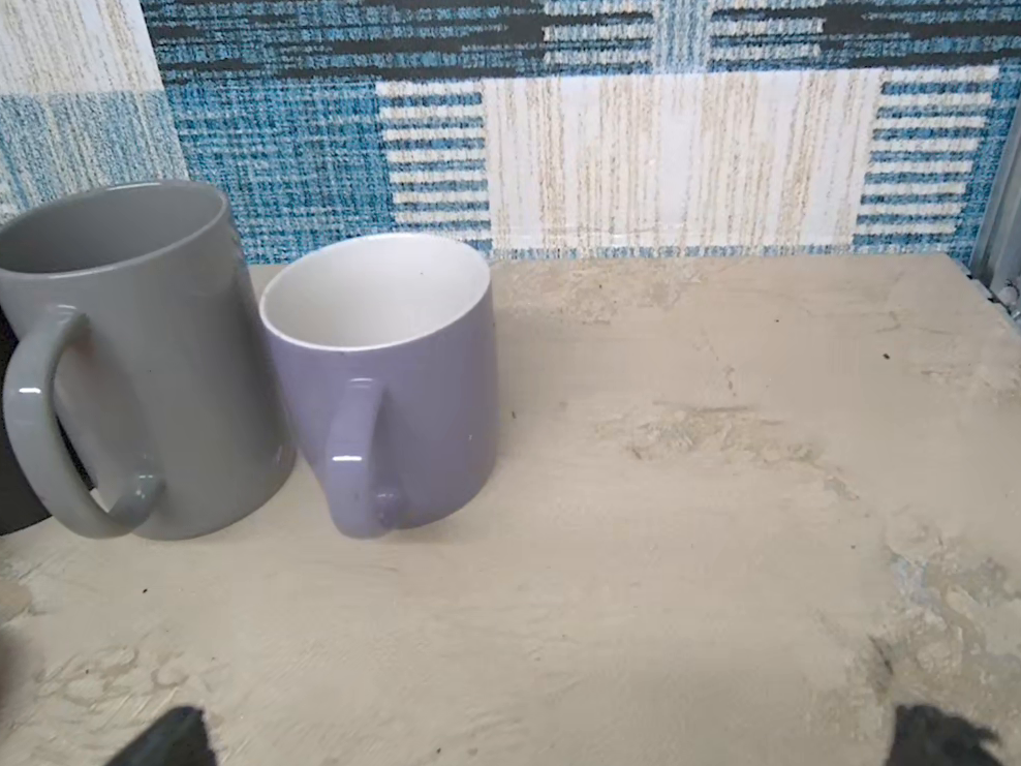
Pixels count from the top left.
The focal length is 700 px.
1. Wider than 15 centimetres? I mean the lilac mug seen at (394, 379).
no
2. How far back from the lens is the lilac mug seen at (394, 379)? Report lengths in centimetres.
23.8
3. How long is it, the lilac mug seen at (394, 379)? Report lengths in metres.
0.117
